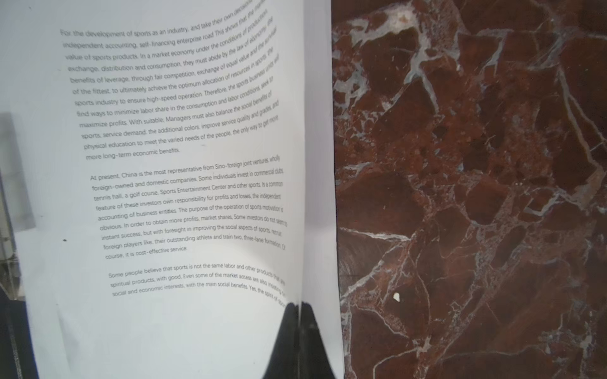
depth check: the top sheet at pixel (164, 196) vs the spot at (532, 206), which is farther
spot at (532, 206)

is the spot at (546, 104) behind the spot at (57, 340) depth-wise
yep

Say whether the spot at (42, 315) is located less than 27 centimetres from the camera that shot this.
yep

